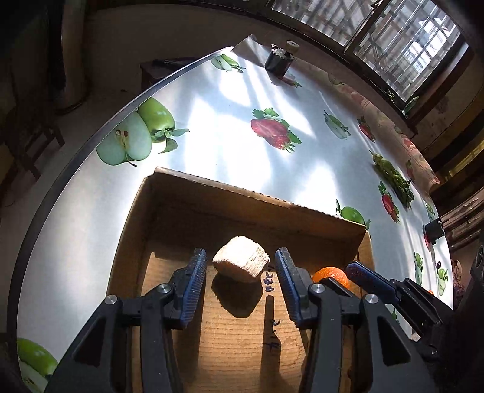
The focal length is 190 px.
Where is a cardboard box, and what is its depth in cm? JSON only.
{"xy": [229, 349], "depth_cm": 10.2}
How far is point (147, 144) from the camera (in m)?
0.149
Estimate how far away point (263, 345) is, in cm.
11.0
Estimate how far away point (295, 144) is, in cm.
23.6
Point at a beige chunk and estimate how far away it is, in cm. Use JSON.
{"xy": [241, 259], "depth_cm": 10.7}
